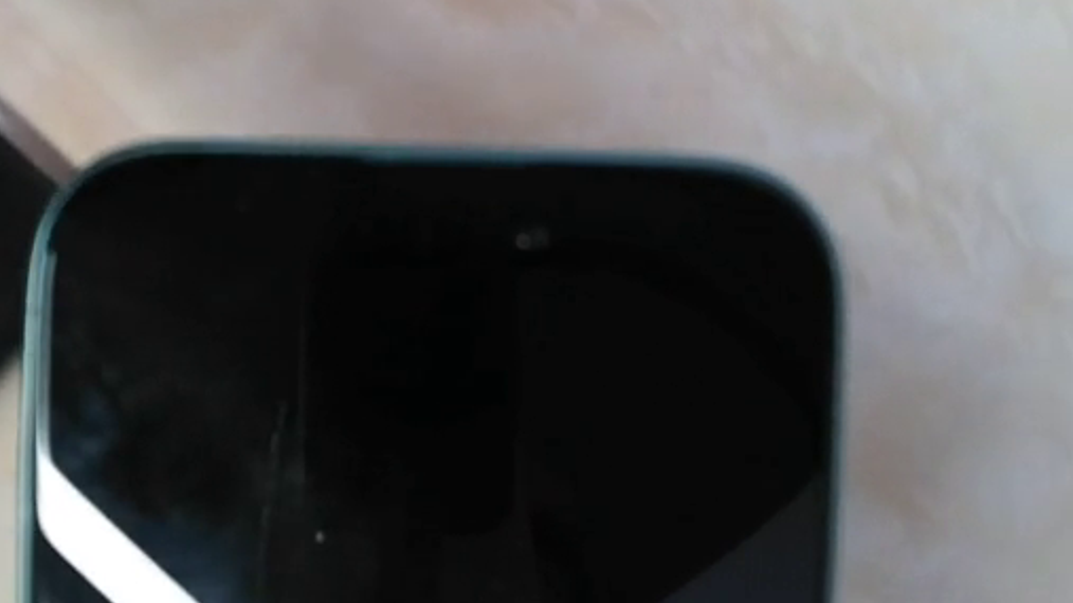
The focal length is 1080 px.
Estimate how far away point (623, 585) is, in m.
0.087
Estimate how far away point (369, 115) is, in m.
0.208
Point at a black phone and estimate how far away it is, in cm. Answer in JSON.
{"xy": [432, 453], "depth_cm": 8.7}
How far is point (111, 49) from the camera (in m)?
0.214
